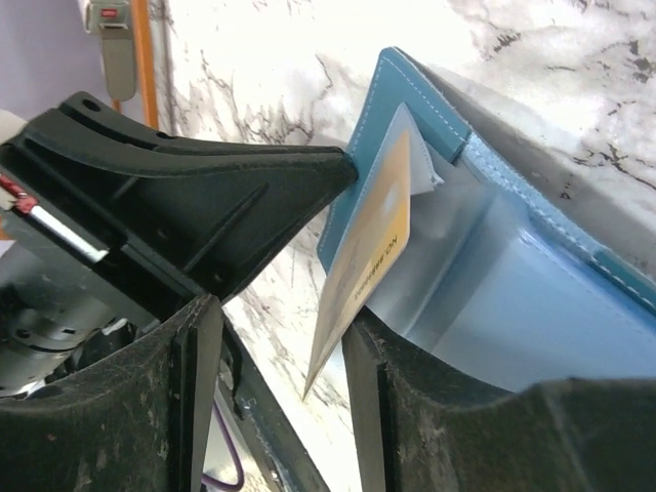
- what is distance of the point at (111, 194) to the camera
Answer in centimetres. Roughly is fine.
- 16 cm
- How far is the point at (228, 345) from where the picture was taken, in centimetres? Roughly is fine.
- 41 cm
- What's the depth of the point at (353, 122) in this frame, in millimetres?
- 185 mm
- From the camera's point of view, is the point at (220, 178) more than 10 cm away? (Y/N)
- Y
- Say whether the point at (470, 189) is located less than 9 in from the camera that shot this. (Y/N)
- Y
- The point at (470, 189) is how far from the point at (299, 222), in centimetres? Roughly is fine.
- 8 cm
